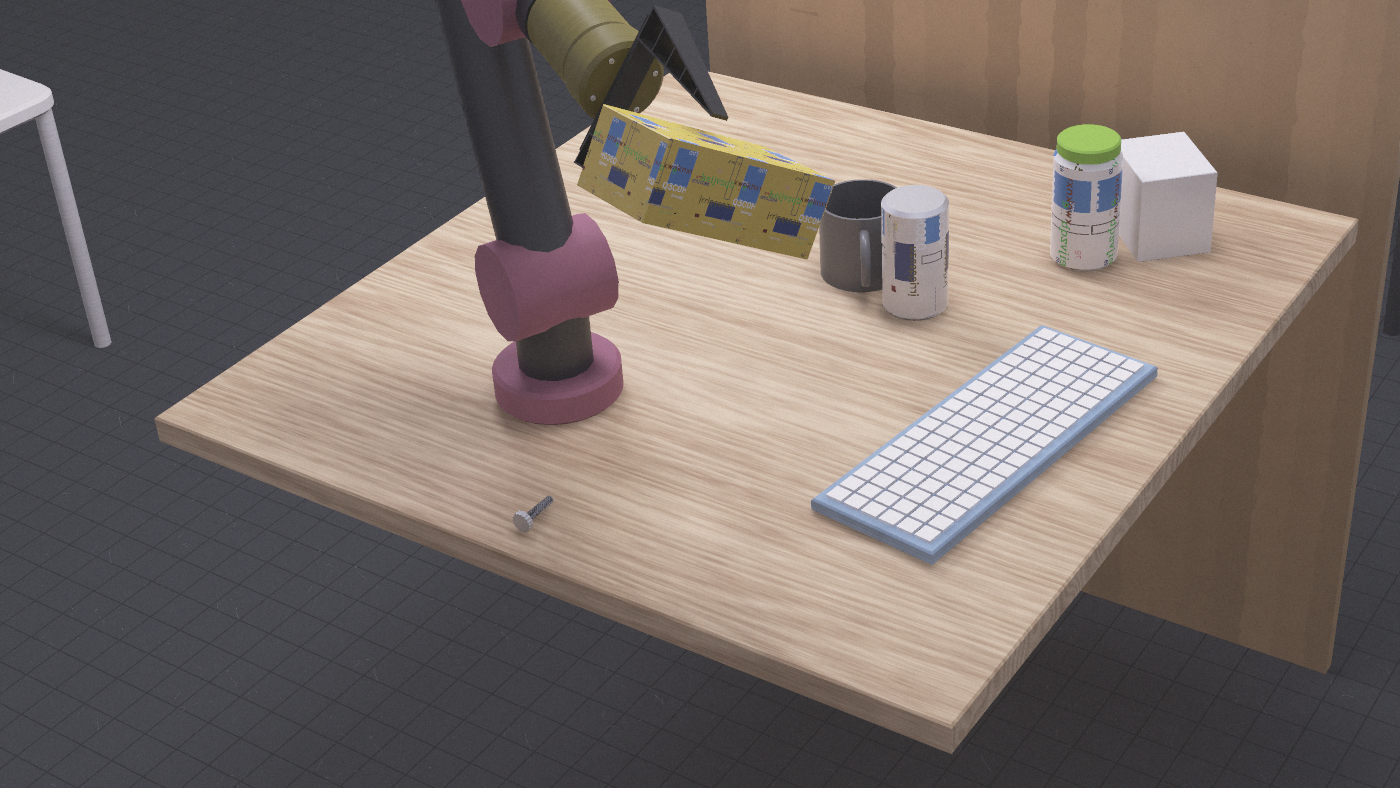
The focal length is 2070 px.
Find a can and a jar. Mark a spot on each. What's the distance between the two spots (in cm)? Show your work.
Can: pixel (915, 252), depth ≈ 201.3 cm
Jar: pixel (1086, 197), depth ≈ 206.7 cm
Difference across the image ≈ 18.6 cm
Depth difference = 206.7 − 201.3 = 5.4 cm
Straight-line distance = √(difference across the image² + depth difference²) = √(18.6² + 5.4²) = 19.4 cm
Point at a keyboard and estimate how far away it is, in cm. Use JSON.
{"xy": [983, 443], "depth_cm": 184.8}
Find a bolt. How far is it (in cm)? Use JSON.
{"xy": [527, 518], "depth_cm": 179.7}
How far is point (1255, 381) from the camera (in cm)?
244.8
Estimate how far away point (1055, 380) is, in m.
1.93
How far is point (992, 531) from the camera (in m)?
1.77
